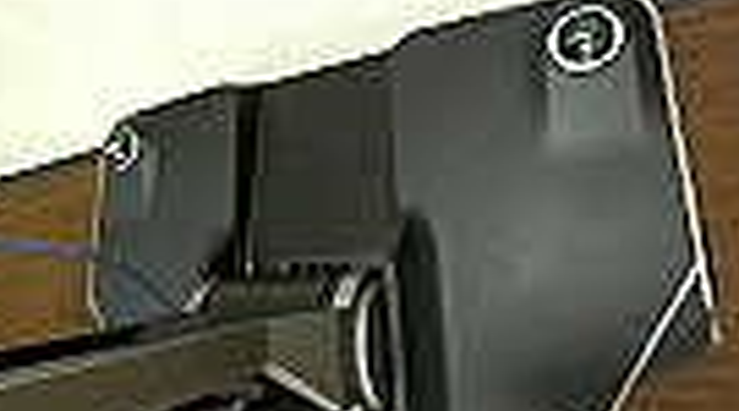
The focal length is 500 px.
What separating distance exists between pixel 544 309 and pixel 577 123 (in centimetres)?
15.5

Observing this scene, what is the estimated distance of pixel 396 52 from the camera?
19.34 inches

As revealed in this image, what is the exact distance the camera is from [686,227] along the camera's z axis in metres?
0.379

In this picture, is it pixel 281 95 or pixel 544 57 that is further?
pixel 281 95

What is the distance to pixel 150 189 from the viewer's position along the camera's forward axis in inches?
23.56

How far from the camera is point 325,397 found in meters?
0.335

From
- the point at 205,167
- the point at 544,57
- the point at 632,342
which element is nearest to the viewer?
the point at 632,342

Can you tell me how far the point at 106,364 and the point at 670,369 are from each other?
1.256 feet

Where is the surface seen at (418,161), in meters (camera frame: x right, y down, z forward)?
(0.045, -0.041, 0.461)

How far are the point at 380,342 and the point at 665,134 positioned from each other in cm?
27.2

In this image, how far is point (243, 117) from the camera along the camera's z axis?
0.573 m

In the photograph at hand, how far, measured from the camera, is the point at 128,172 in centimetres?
61.6

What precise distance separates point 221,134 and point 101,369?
40.8 cm

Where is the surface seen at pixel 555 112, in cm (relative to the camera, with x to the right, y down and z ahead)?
(15.5, -7.8, 42.8)

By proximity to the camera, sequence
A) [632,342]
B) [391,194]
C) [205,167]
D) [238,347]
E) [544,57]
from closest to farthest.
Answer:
[238,347]
[632,342]
[544,57]
[391,194]
[205,167]

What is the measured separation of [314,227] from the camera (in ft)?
1.728

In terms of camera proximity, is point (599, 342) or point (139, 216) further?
point (139, 216)

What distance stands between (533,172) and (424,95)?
0.124 metres

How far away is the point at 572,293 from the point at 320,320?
0.201m

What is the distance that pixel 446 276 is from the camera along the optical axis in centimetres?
42.9

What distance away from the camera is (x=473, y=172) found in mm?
442

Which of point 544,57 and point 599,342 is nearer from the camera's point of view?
point 599,342

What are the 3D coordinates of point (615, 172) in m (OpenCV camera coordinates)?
(0.193, -0.026, 0.405)
